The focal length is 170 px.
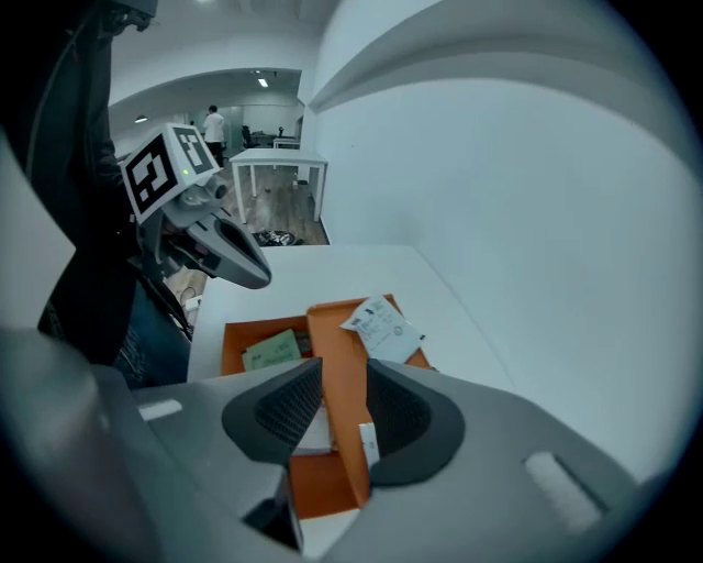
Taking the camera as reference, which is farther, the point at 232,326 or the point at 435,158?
the point at 435,158

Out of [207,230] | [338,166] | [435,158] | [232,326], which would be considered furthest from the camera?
[338,166]

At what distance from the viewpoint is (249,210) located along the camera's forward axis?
80.88 inches

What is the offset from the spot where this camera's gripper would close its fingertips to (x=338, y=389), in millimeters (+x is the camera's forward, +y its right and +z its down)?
(57, -4, 70)

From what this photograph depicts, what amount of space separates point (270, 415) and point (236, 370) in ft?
0.613

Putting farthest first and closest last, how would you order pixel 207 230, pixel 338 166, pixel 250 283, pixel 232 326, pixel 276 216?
pixel 276 216
pixel 338 166
pixel 232 326
pixel 250 283
pixel 207 230

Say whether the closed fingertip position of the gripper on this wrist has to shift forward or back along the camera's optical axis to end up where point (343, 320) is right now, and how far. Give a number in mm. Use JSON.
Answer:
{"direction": "forward", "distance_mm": 117}

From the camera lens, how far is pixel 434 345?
30.6cm

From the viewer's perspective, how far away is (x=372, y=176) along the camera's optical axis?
2.565 feet

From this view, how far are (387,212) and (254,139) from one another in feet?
19.489

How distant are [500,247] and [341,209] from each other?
116.4 centimetres

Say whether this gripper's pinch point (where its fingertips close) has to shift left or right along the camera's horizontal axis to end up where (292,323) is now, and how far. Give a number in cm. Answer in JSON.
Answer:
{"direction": "left", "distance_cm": 7.6}

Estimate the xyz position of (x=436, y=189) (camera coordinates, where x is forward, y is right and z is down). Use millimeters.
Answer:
(445, 272, -276)

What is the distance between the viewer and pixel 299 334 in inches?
9.96

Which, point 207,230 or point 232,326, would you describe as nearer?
point 207,230

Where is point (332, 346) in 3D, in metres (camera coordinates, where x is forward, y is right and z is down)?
(0.197, -0.021, 0.085)

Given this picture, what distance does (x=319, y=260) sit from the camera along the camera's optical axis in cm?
41.2

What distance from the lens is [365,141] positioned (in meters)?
0.808

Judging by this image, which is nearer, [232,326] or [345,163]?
[232,326]

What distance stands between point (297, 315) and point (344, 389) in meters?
0.172

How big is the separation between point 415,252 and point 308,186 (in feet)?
10.211

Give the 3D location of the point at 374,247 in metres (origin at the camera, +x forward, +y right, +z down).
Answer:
(0.499, 0.076, -0.094)

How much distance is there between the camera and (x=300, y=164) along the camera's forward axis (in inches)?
59.49

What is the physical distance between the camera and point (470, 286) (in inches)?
14.95

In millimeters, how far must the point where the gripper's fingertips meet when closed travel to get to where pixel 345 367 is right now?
92

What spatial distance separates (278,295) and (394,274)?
292mm

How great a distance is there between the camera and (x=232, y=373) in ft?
0.570
